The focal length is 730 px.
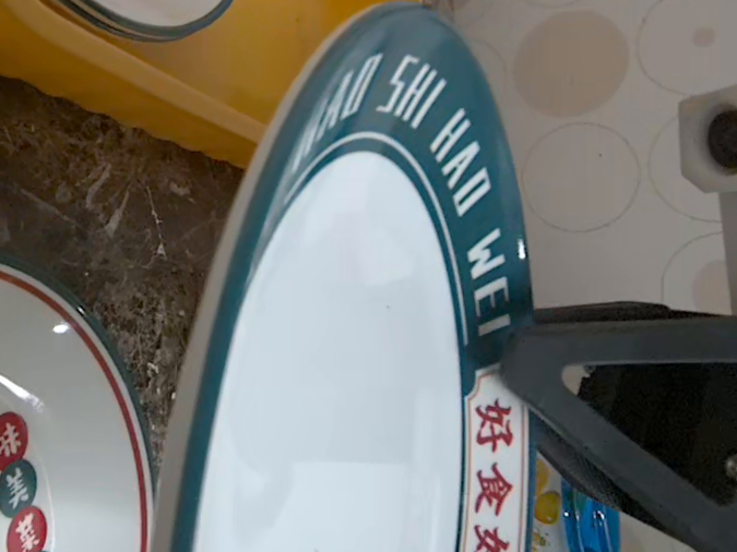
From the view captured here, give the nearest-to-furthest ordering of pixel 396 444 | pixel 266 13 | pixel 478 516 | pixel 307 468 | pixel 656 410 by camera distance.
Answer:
pixel 307 468 < pixel 396 444 < pixel 478 516 < pixel 656 410 < pixel 266 13

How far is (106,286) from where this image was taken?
29.4cm

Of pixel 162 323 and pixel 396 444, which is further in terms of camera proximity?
pixel 162 323

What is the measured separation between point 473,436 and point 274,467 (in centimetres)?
10.5

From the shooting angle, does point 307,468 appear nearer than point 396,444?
Yes

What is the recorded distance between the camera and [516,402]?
25.8 centimetres

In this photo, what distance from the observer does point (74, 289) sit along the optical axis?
27.6 cm

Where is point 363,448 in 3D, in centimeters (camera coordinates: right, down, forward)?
(-0.4, 3.8, 18.7)

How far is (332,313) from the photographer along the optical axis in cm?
16.7

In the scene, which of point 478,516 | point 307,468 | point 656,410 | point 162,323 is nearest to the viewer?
point 307,468

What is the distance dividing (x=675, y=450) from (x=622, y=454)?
3.1 centimetres

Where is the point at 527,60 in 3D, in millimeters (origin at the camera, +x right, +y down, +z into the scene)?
(158, -218, 850)

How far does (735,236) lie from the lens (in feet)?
0.946

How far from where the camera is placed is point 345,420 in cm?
17.7

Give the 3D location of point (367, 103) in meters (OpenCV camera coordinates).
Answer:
(-0.001, -0.034, 0.157)

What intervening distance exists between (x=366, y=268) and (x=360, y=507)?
5.4 cm

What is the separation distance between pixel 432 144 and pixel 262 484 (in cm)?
9.0

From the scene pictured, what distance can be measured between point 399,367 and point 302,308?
0.179 feet

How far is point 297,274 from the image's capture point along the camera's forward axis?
0.492 ft

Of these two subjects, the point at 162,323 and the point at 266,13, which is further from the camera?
the point at 266,13

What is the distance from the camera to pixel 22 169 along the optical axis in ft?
0.826

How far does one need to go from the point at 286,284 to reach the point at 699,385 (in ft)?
0.505

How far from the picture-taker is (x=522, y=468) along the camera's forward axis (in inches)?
10.23
